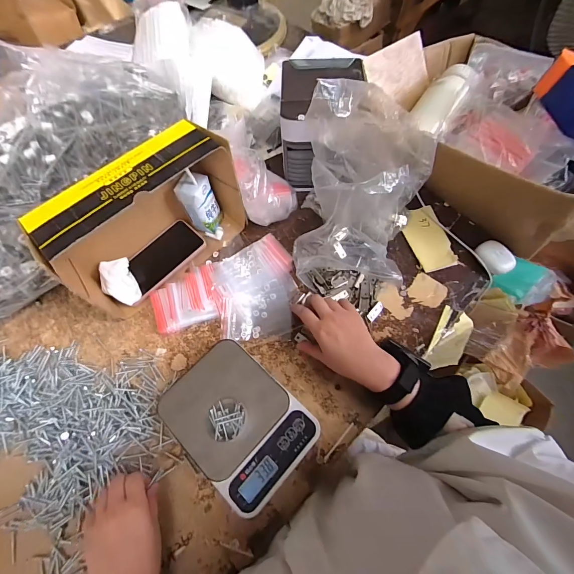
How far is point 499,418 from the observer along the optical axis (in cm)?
106.4

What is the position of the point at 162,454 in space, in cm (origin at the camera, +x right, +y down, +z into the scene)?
(-16.9, 22.8, 42.6)

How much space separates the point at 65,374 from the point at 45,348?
2.55 inches

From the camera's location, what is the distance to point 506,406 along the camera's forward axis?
1.046 meters

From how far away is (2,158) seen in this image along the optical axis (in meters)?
0.500

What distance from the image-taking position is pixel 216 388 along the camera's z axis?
1.399 feet

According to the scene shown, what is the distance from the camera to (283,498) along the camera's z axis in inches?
15.82

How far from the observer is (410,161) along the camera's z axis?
0.467m

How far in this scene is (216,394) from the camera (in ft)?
1.388

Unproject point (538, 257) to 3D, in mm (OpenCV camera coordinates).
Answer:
(1322, -154, 1652)

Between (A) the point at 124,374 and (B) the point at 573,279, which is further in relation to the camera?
(B) the point at 573,279

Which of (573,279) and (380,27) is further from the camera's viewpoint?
(380,27)

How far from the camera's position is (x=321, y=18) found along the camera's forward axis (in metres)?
1.687

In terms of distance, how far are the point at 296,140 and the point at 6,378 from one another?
1.885 feet

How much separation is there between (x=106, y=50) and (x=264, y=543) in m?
1.221

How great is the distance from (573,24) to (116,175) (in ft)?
3.044

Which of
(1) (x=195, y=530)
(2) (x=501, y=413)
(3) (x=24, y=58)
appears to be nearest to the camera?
(1) (x=195, y=530)

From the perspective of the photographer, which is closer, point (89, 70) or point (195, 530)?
point (195, 530)

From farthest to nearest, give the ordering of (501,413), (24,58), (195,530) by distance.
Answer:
(501,413) > (24,58) > (195,530)

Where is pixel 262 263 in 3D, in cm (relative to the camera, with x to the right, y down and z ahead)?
(-4.2, -4.1, 54.6)

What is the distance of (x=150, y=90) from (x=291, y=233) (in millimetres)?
364

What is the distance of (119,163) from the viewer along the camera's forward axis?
430mm

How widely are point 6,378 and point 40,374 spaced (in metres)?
0.040
